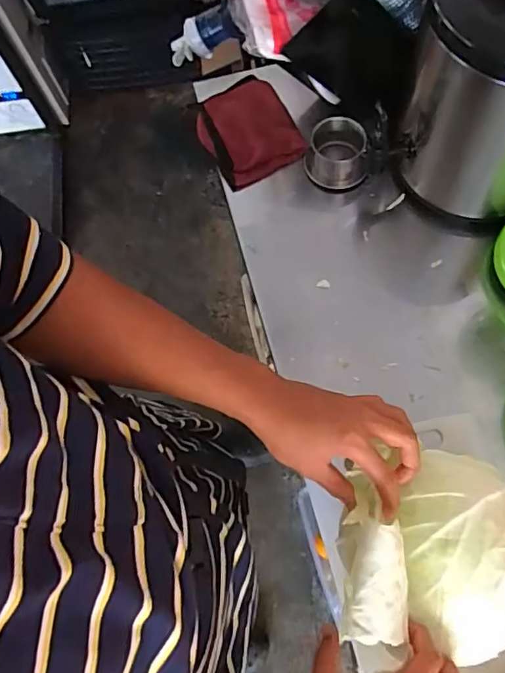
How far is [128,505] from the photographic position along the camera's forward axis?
0.355 meters

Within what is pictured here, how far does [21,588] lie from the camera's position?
27.5 cm

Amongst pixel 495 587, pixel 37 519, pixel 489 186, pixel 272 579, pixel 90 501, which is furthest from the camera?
pixel 272 579

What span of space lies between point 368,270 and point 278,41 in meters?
0.302

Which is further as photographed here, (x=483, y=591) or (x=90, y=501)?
(x=483, y=591)

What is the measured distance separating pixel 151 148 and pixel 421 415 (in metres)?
1.445

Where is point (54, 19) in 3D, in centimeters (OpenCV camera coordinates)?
(-55.6, -91.9, 150.4)

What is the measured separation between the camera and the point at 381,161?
2.233ft

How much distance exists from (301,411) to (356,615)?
6.30 inches

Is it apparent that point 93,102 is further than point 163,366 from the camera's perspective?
Yes

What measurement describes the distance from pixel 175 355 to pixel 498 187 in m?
0.458

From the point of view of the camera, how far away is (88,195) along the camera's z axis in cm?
183.5

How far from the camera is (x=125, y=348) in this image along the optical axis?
0.432m

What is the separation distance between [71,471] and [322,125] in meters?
0.561

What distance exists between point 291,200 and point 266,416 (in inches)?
15.52

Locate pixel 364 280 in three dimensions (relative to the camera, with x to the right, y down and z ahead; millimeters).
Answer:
(153, -79, 678)

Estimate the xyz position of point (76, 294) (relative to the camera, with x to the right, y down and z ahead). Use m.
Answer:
(-0.129, -0.035, 0.409)

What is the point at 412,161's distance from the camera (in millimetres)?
652

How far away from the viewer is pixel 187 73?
1638 mm

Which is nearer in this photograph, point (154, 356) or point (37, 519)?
point (37, 519)

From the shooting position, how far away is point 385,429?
1.478 feet

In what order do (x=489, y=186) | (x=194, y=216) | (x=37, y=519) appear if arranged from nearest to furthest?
(x=37, y=519) → (x=489, y=186) → (x=194, y=216)

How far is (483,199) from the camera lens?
634 mm
